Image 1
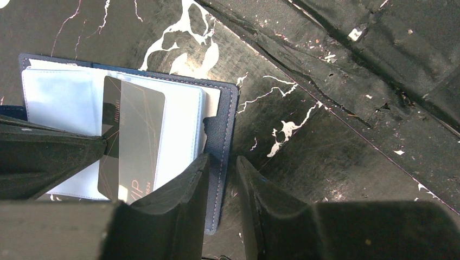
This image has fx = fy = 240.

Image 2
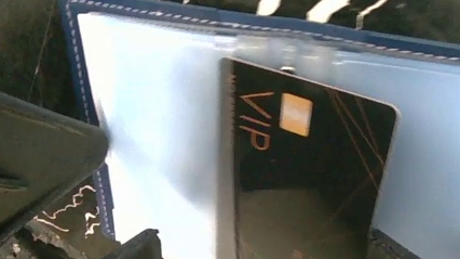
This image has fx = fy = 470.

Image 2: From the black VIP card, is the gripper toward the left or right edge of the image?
Left
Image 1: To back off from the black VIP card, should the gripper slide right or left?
Right
